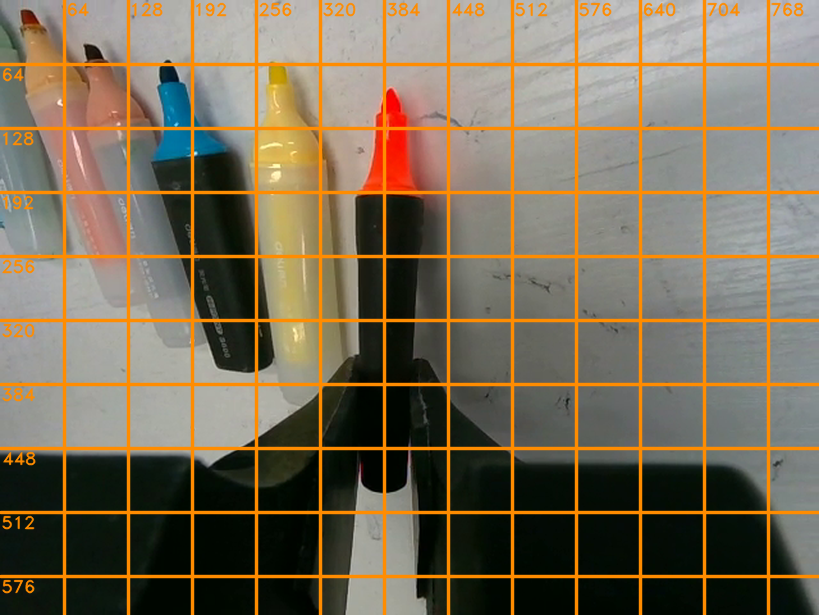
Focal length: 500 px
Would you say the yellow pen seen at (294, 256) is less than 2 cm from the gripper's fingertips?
nope
